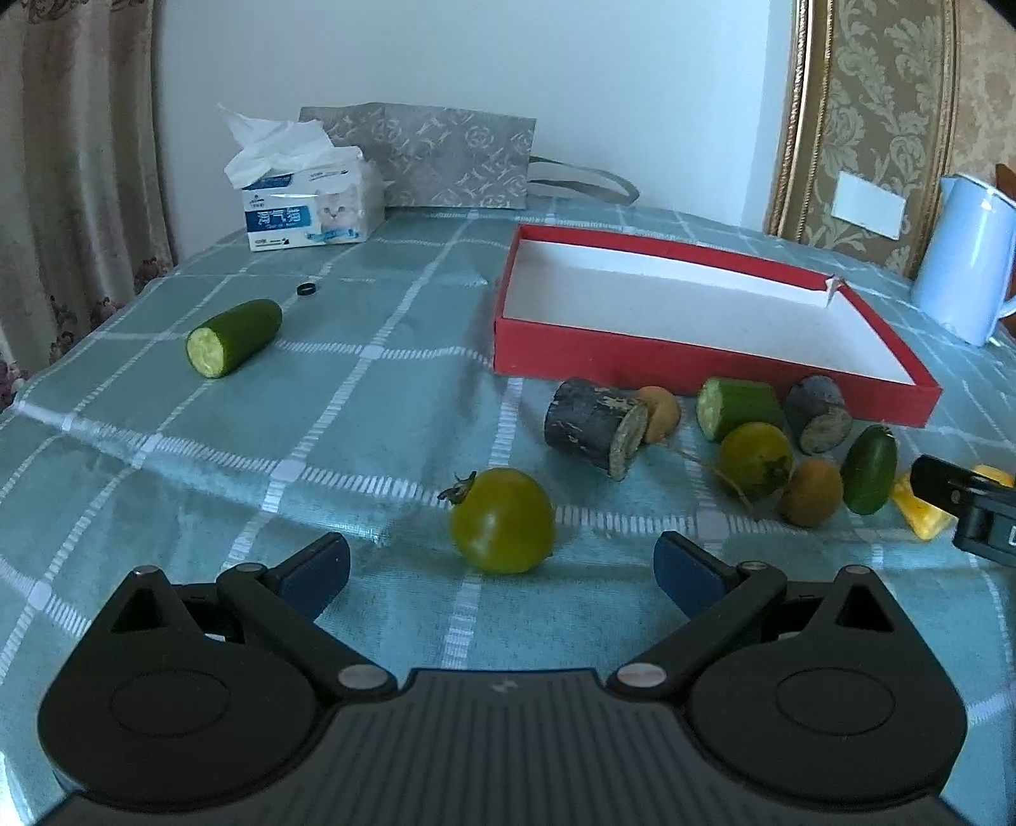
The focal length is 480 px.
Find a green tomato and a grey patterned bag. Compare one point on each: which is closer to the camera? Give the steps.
Green tomato: pixel (502, 514), depth ~ 15.0 cm
Grey patterned bag: pixel (439, 156), depth ~ 50.1 cm
Compare the depths: 15.0 < 50.1
Closer: green tomato
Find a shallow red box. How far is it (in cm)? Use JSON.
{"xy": [604, 308], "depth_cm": 33.4}
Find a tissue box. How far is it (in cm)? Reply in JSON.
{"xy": [322, 204], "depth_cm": 40.6}
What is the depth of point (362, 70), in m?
0.675
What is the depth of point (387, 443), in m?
0.214
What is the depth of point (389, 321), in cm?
30.8
